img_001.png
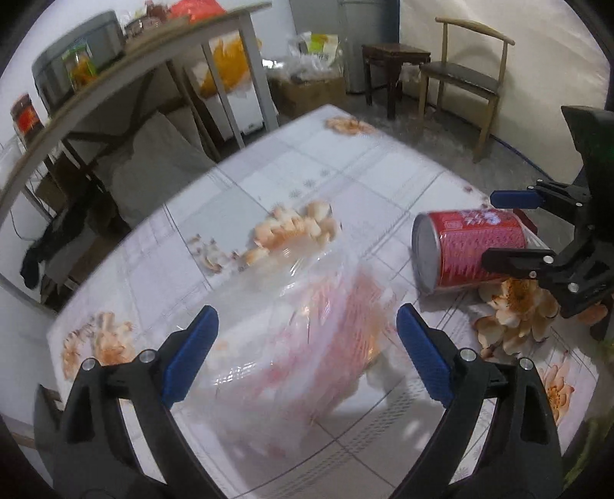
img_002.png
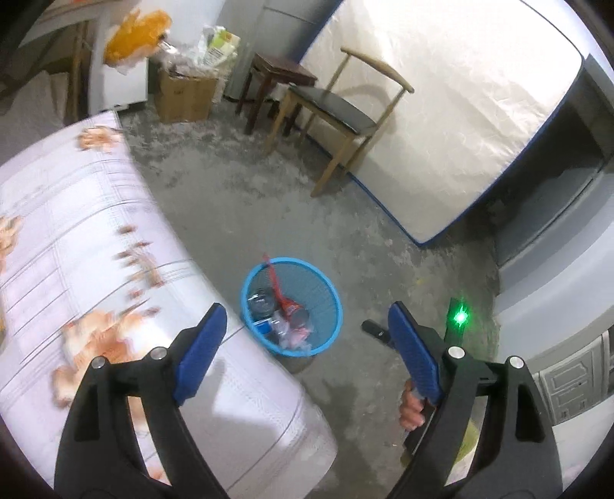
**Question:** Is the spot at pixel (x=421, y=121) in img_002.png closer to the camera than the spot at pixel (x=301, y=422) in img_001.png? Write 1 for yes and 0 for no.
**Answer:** 0

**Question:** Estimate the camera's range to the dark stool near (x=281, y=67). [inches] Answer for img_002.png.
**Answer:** 38.1

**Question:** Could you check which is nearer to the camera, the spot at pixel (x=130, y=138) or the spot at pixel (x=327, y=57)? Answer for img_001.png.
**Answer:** spot at pixel (x=130, y=138)

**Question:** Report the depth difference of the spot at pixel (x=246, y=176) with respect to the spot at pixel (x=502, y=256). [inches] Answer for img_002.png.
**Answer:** -43.4

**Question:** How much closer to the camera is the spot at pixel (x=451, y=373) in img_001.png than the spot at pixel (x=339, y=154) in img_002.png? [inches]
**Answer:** 35.5

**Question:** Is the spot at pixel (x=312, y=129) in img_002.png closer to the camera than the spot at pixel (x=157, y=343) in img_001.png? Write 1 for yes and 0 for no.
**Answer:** 0

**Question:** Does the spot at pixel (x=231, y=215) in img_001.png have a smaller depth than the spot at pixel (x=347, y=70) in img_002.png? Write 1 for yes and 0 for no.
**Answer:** 1

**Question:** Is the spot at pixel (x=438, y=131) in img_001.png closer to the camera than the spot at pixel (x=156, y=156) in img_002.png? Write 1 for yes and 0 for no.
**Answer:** 0

